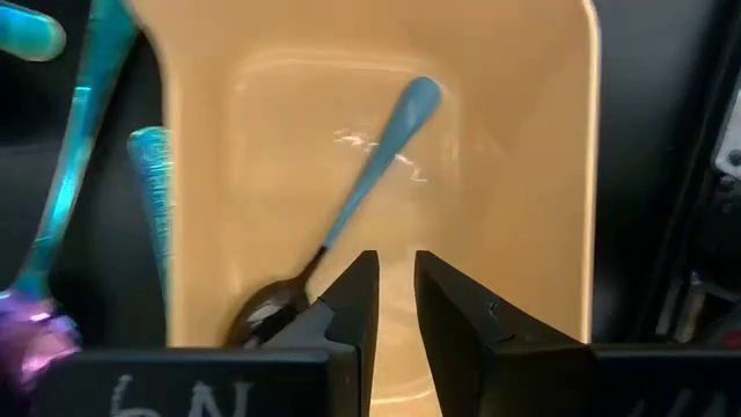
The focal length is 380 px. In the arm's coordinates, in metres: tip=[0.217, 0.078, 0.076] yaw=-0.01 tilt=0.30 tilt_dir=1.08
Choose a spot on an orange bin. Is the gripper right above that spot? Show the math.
Orange bin: at (544, 174)
Going straight down, the gripper lands at: (364, 224)
Error right in the image ≈ 0.069 m
Error up in the image ≈ 0.027 m
Image right, in the arm's axes = (cos(yaw), sin(yaw)) = (cos(-0.01), sin(-0.01)) = (1.000, -0.010)
Image up, in the arm's axes = (-sin(yaw), cos(yaw)) = (0.010, 1.000)
Move = error right × image right + error up × image up = 0.069 × (1.000, -0.010) + 0.027 × (0.010, 1.000) = (0.069, 0.026) m
Goal = tip + move = (0.217, 0.078) + (0.069, 0.026) = (0.286, 0.104) m
Distance to move = √(0.069² + 0.026²) = 0.074 m
Lined up (within 0.02 m)? 0.074 ≥ 0.02, so no
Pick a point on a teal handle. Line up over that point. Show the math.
Teal handle: at (360, 197)
Going straight down, the gripper lands at: (364, 224)
Error right in the image ≈ -0.002 m
Error up in the image ≈ 0.014 m
Image right, in the arm's axes = (cos(yaw), sin(yaw)) = (cos(-0.01), sin(-0.01)) = (1.000, -0.010)
Image up, in the arm's axes = (-sin(yaw), cos(yaw)) = (0.010, 1.000)
Move = error right × image right + error up × image up = -0.002 × (1.000, -0.010) + 0.014 × (0.010, 1.000) = (-0.002, 0.014) m
Goal = tip + move = (0.217, 0.078) + (-0.002, 0.014) = (0.215, 0.092) m
Distance to move = √((-0.002)² + 0.014²) = 0.014 m
Lined up before the move (within 0.02 m)? 0.014 < 0.02, so yes
